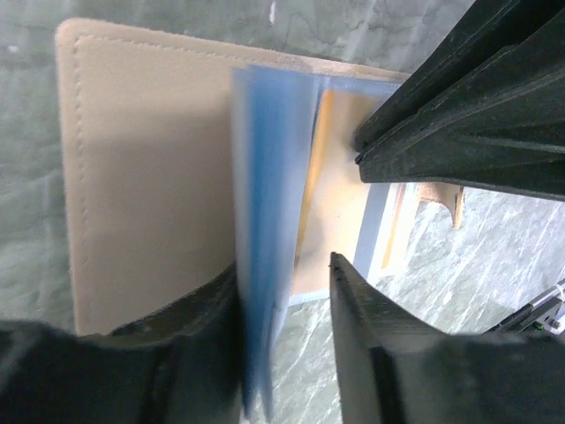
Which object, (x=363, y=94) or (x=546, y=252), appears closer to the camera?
(x=363, y=94)

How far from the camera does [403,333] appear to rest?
2.79 inches

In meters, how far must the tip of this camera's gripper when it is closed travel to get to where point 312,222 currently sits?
0.02

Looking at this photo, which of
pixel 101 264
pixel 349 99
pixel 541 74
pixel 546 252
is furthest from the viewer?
pixel 546 252

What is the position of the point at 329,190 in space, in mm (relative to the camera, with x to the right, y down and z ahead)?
(20, -9, 161)

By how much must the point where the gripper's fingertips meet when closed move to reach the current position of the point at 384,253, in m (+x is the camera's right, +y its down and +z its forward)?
(0.052, 0.004, 0.056)

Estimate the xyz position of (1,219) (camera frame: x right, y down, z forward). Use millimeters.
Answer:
(-72, 2, 102)

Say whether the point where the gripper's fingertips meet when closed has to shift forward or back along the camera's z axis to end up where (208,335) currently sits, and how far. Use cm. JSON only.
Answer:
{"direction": "back", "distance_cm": 5.8}

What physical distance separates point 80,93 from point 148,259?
0.179 feet

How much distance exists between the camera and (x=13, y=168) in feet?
0.33

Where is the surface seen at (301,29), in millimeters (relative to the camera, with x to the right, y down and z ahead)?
(7, -62, 130)

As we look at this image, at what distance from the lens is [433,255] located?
0.24 m

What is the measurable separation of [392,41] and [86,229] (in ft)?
0.44

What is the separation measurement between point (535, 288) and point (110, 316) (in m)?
0.45

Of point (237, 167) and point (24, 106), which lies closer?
point (24, 106)

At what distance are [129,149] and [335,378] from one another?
0.590 ft

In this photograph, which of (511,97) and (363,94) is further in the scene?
(363,94)

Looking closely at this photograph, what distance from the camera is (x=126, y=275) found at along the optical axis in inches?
5.00

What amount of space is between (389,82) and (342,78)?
0.03 m

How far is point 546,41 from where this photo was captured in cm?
8.8

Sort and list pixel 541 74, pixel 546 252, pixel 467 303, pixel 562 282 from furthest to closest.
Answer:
pixel 562 282 → pixel 546 252 → pixel 467 303 → pixel 541 74

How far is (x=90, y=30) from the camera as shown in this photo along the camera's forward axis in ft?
0.32

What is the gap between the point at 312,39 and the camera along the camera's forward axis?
0.13 metres

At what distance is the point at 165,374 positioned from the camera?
0.07 m

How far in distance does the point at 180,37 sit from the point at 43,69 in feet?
0.12

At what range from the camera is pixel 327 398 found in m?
0.23

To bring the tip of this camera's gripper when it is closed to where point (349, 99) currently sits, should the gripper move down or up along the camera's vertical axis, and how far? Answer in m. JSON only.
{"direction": "up", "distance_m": 0.063}
